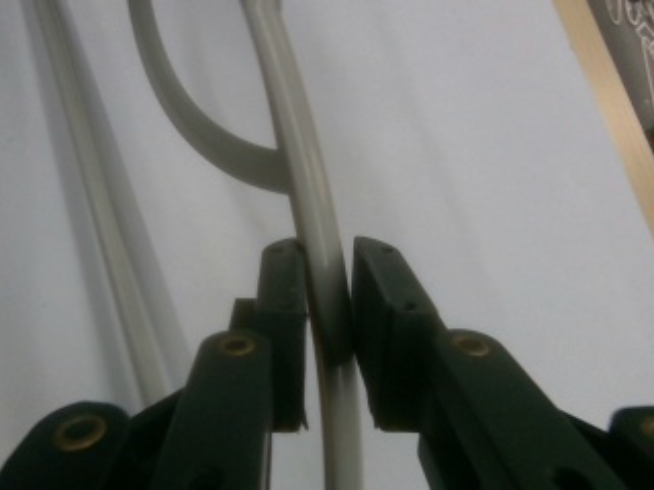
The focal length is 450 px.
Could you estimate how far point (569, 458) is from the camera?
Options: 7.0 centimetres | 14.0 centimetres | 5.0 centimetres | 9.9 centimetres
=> 5.0 centimetres
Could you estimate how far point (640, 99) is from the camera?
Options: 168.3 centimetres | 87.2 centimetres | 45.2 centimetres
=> 168.3 centimetres
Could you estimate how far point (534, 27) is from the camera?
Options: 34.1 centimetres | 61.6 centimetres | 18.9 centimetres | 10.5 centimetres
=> 34.1 centimetres
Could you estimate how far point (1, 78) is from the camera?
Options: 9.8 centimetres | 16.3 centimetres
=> 16.3 centimetres
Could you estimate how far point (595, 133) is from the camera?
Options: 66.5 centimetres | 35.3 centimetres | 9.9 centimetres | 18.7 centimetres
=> 35.3 centimetres
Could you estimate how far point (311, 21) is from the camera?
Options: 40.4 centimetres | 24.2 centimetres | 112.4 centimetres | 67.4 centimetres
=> 24.2 centimetres
